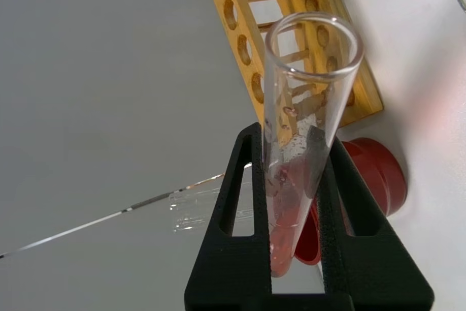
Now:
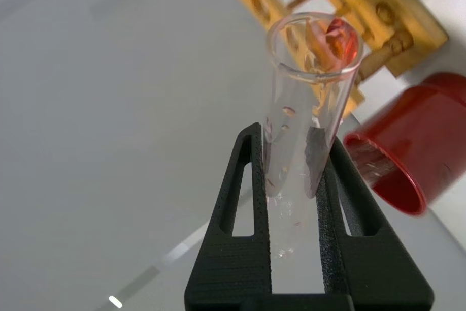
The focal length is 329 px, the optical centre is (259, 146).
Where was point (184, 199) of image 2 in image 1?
[76, 186]
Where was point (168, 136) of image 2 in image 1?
[84, 113]
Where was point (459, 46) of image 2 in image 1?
[389, 118]
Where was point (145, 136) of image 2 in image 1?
[58, 104]
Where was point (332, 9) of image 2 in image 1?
[296, 49]
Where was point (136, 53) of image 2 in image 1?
[84, 17]
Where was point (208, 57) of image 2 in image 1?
[159, 52]
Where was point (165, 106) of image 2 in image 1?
[94, 81]
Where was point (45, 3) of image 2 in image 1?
out of view
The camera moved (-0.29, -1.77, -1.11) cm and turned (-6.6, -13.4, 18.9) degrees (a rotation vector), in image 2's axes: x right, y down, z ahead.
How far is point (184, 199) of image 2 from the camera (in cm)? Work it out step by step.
In image 1: (76, 186)
Lens distortion: small
Without the rotation = (76, 186) rotated by (6.6, 13.4, -18.9) degrees = (181, 186)
Disparity in y = 186 − 199 = -13 px
Pixels from centre = 186 − 146 = 40 px
Depth = (focal length × move down − pixels from centre × move ahead) ÷ disparity = (329 × (-1.77) − 40 × (-1.11)) ÷ (-13) = (-582.33 − (-44.4)) ÷ (-13) = -537.93 ÷ (-13) = 41.4 cm
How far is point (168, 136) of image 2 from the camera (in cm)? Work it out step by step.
In image 1: (84, 113)
Lens distortion: small
Without the rotation = (84, 113) rotated by (6.6, 13.4, -18.9) degrees = (164, 122)
Disparity in y = 122 − 136 = -14 px
Pixels from centre = 122 − 146 = -24 px
Depth = (focal length × move down − pixels from centre × move ahead) ÷ disparity = (329 × (-1.77) − (-24) × (-1.11)) ÷ (-14) = (-582.33 − 26.64) ÷ (-14) = -608.97 ÷ (-14) = 43.5 cm
